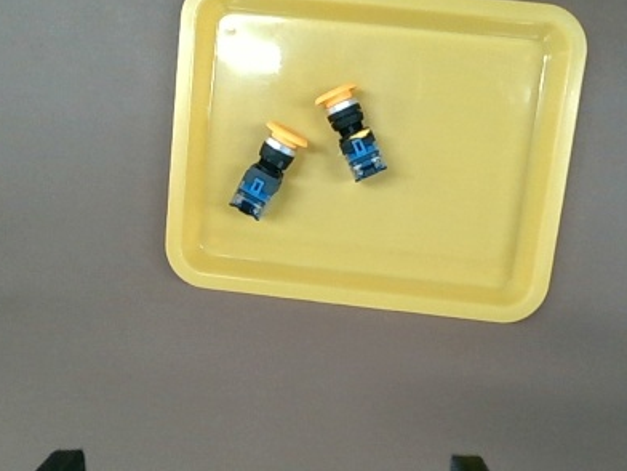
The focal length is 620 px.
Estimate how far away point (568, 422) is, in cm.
57.1
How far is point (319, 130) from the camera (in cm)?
55.0
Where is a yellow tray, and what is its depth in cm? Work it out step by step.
Pixel: (467, 80)
Edge pixels: (175, 128), (567, 167)
Size in pixels = √((567 - 175)² + (167 - 128)²) = 394 px
Actual size ≈ 33.3 cm
Depth = focal length · actual size / size in pixels = 620 · 33.3 / 394 = 52.4 cm
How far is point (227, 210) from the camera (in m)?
0.566
